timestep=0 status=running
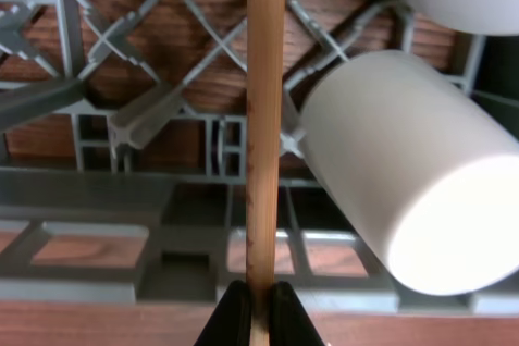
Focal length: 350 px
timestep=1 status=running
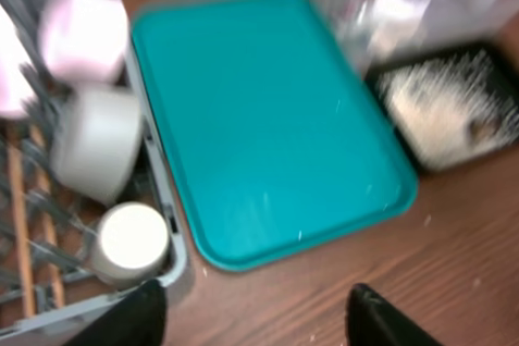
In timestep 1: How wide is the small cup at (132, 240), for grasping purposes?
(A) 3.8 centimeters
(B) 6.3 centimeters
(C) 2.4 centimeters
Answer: (B) 6.3 centimeters
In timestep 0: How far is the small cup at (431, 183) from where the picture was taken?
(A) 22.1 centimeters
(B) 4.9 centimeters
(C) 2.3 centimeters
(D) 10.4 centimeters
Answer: (D) 10.4 centimeters
